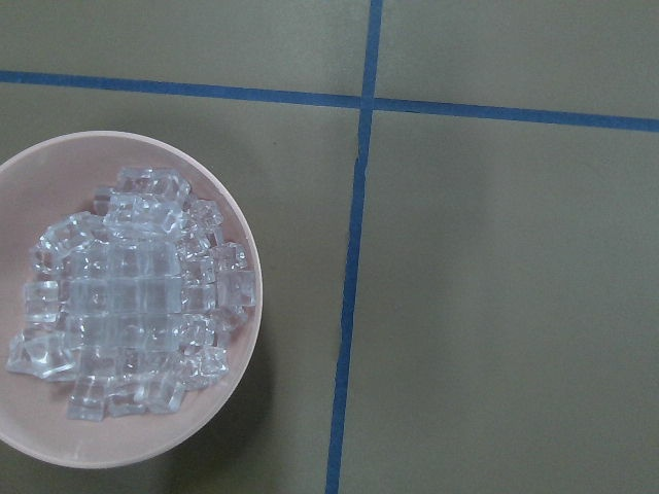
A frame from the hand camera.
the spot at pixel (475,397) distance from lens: 0.370m
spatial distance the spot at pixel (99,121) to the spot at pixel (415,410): 0.346m
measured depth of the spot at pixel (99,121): 0.393m
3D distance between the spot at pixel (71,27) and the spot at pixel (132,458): 0.347m
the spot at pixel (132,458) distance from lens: 0.276m
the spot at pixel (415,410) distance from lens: 0.371m
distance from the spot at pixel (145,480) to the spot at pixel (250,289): 0.186m
